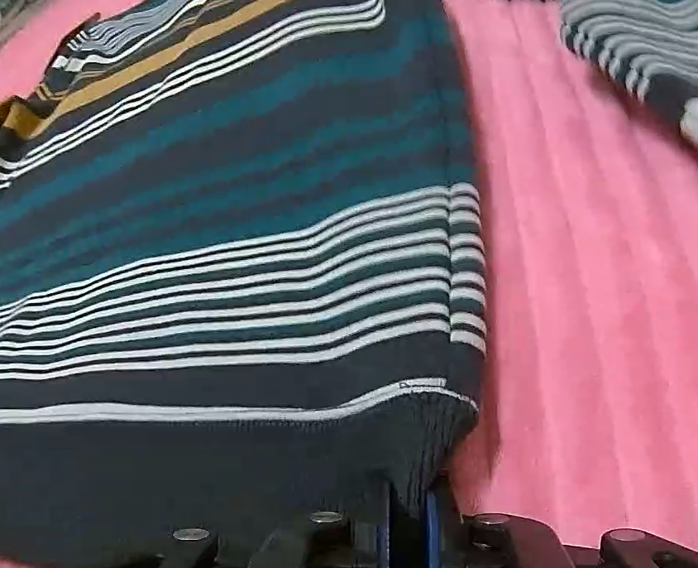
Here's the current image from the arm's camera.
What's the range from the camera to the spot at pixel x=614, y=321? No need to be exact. 19 cm
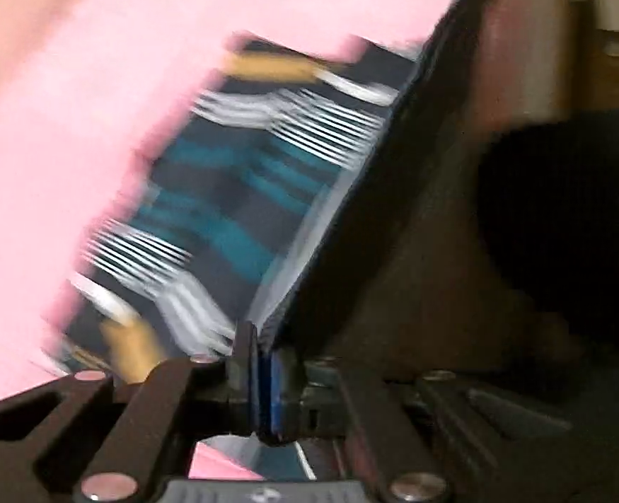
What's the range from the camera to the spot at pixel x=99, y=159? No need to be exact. 75 cm
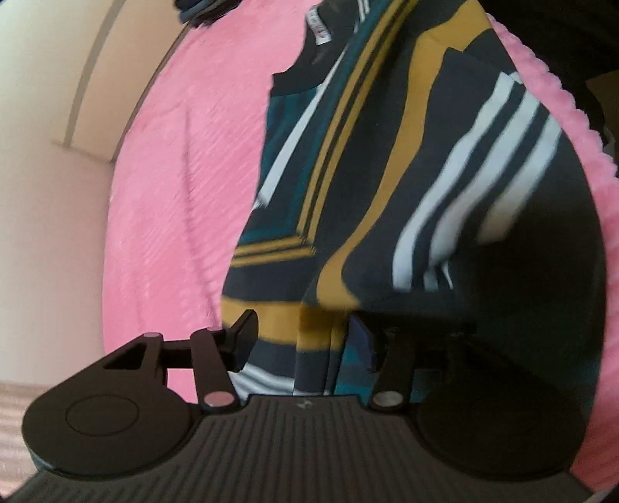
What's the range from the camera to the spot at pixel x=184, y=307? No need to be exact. 39 cm
